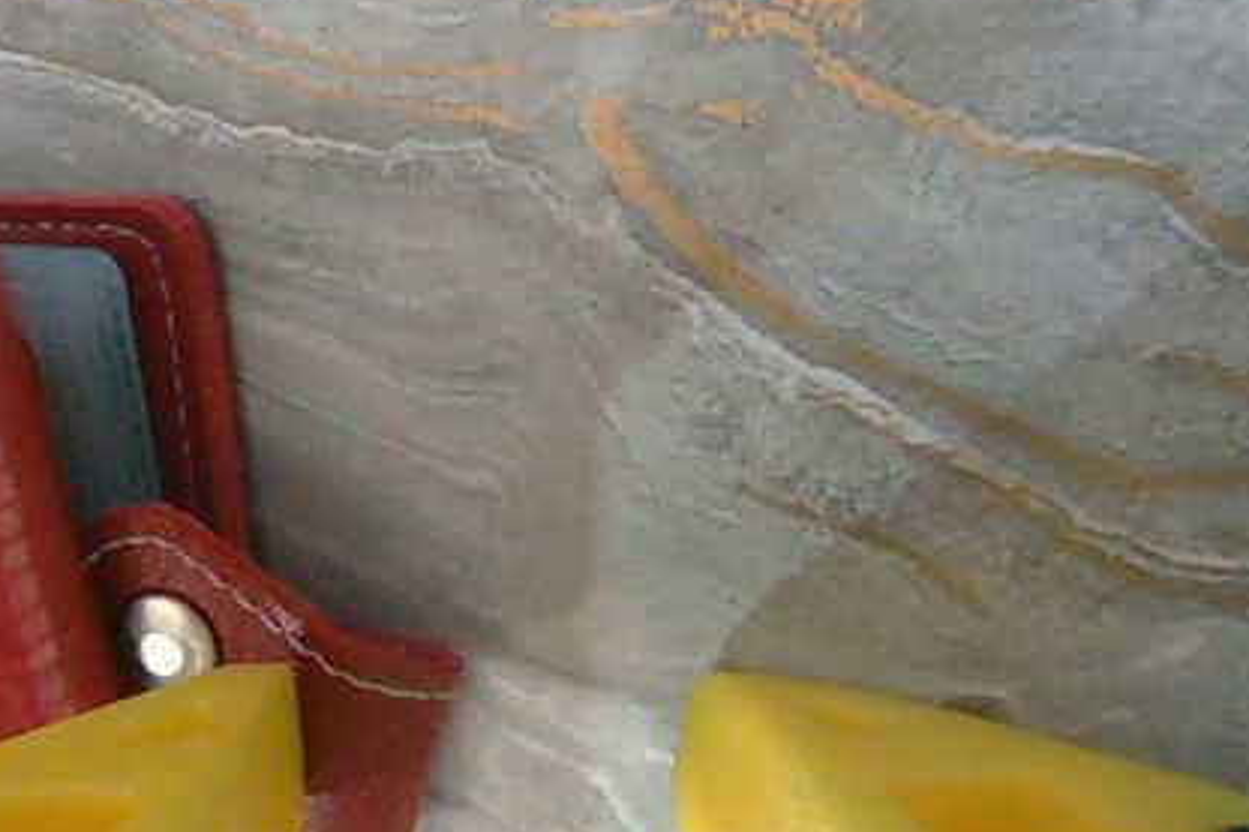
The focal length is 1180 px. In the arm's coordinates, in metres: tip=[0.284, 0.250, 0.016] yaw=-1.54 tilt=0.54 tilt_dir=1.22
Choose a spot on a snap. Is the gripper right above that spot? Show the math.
Snap: at (163, 638)
Where the gripper would land: (550, 677)
Gap right in the image ≈ -0.029 m
Gap up in the image ≈ 0.003 m
Image right, in the arm's axes = (cos(yaw), sin(yaw)) = (cos(-1.54), sin(-1.54)) = (0.031, -1.000)
Image up, in the arm's axes = (-sin(yaw), cos(yaw)) = (1.000, 0.031)
Move = gap right × image right + gap up × image up = -0.029 × (0.031, -1.000) + 0.003 × (1.000, 0.031) = (0.002, 0.029) m
New position = tip + move = (0.284, 0.250) + (0.002, 0.029) = (0.286, 0.279) m
Length of the move = √(0.002² + 0.029²) = 0.029 m
Lined up (within 0.02 m)? 0.029 ≥ 0.02, so no
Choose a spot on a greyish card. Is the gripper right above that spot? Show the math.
Greyish card: at (97, 373)
Where the gripper would land: (550, 677)
Gap right in the image ≈ -0.037 m
Gap up in the image ≈ 0.024 m
Image right, in the arm's axes = (cos(yaw), sin(yaw)) = (cos(-1.54), sin(-1.54)) = (0.031, -1.000)
Image up, in the arm's axes = (-sin(yaw), cos(yaw)) = (1.000, 0.031)
Move = gap right × image right + gap up × image up = -0.037 × (0.031, -1.000) + 0.024 × (1.000, 0.031) = (0.023, 0.038) m
New position = tip + move = (0.284, 0.250) + (0.023, 0.038) = (0.307, 0.288) m
Length of the move = √(0.023² + 0.038²) = 0.044 m
Lined up (within 0.02 m)? 0.044 ≥ 0.02, so no
